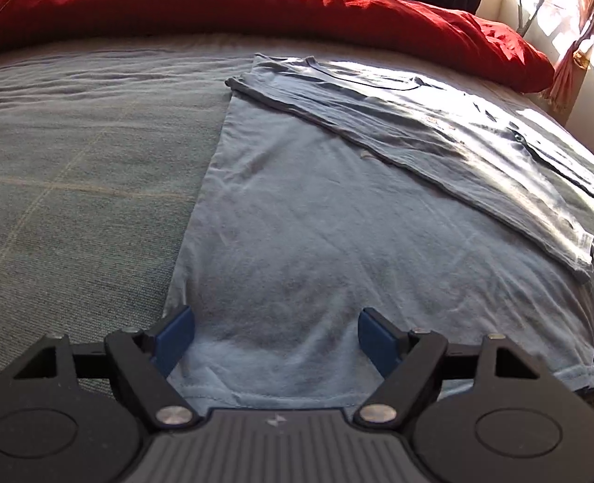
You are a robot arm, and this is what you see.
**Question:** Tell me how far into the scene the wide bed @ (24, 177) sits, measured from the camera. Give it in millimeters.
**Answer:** approximately 204 millimeters

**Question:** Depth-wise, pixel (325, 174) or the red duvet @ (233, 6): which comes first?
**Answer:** pixel (325, 174)

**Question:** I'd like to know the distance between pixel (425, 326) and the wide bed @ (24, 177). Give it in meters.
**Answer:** approximately 0.295 meters

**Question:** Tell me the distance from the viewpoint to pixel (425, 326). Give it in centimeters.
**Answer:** approximately 17.0 centimeters

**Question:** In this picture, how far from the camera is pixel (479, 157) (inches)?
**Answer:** approximately 12.8 inches

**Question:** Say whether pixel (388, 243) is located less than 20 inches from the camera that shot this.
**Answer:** yes

